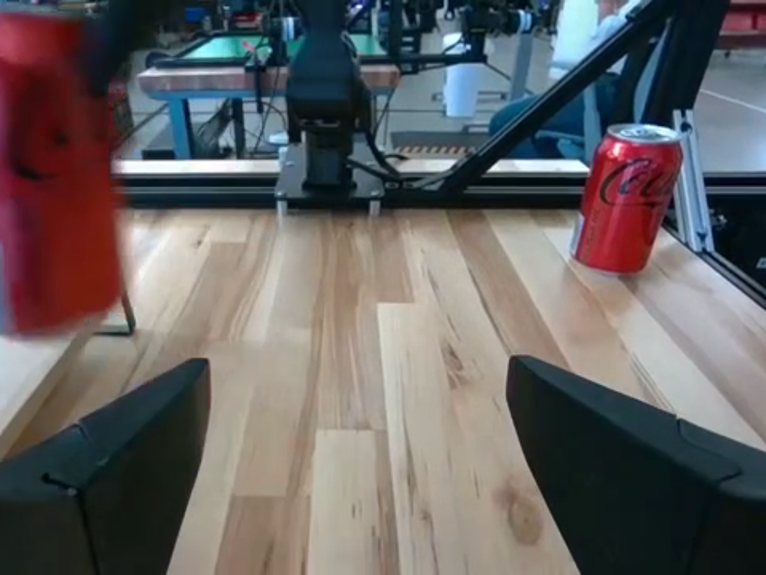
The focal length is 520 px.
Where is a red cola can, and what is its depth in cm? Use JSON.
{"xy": [637, 162], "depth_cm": 41.6}
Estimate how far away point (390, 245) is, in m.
0.530
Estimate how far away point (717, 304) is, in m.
0.428
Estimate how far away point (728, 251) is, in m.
0.603
